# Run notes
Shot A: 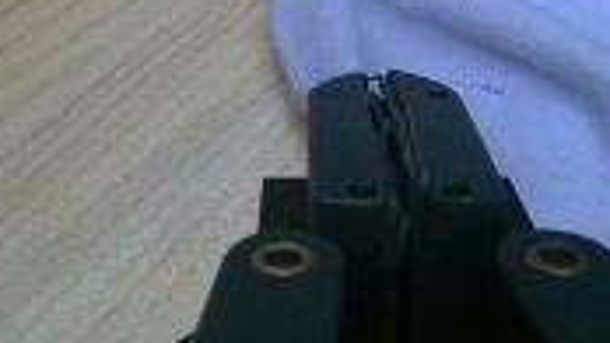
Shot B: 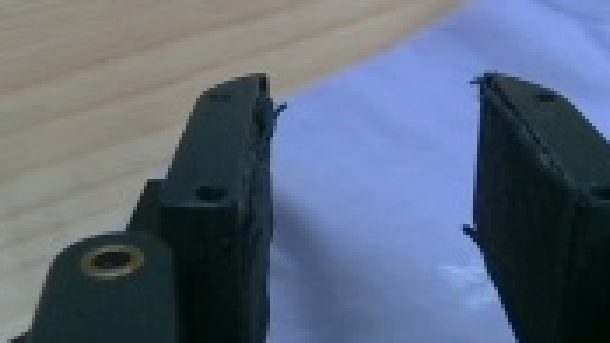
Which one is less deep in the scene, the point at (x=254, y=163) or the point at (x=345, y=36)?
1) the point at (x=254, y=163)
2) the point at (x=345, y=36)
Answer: 1
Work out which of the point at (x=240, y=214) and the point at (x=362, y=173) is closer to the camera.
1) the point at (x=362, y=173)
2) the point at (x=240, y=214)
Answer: 2
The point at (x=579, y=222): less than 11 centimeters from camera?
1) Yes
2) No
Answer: 1
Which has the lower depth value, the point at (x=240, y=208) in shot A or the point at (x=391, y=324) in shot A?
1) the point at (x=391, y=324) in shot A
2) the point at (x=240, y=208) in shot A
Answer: 1
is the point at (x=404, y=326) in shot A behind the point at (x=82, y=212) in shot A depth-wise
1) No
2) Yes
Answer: 1
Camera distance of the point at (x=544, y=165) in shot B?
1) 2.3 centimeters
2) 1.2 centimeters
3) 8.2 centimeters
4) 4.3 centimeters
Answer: 3
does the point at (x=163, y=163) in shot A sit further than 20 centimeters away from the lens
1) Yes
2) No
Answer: 2
